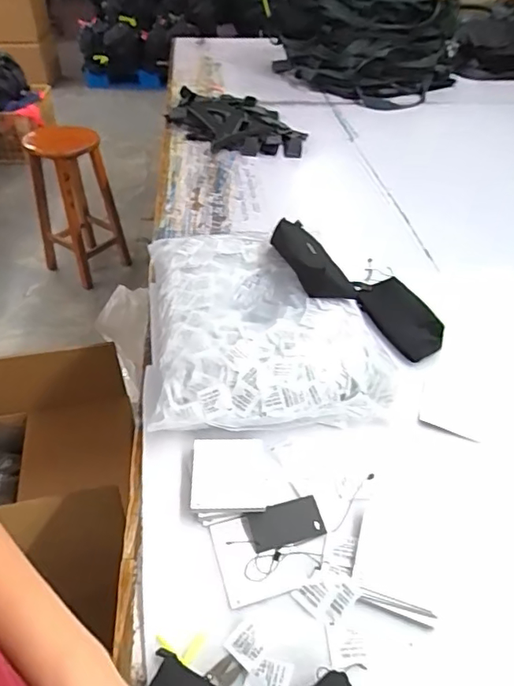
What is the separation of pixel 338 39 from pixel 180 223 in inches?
67.51

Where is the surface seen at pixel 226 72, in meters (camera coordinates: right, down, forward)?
(-0.155, -1.385, 2.580)

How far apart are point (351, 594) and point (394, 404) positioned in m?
0.288

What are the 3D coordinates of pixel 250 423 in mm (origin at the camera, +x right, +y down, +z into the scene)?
(-9, 112, 700)

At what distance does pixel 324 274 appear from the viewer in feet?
2.637

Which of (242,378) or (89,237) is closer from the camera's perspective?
(242,378)

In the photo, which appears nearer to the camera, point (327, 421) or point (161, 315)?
point (327, 421)

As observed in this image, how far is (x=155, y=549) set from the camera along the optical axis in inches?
23.65

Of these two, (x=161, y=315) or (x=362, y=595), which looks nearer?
(x=362, y=595)

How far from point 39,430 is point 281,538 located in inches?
33.30

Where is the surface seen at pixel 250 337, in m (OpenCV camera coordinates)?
(-0.010, -0.008, 0.741)

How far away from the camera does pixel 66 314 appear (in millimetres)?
2126

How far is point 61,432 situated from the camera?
1.244 metres

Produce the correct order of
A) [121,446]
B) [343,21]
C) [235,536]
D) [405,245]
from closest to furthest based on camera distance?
1. [235,536]
2. [121,446]
3. [405,245]
4. [343,21]

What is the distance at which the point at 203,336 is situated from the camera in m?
0.748

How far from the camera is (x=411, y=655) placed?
0.525m

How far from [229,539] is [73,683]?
34.2cm

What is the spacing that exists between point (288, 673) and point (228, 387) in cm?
34.0

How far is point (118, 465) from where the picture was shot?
4.144 feet

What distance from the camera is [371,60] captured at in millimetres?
2406

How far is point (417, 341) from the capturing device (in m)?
0.857

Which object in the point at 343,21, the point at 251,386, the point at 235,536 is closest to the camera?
the point at 235,536

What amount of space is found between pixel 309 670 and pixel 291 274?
560 mm
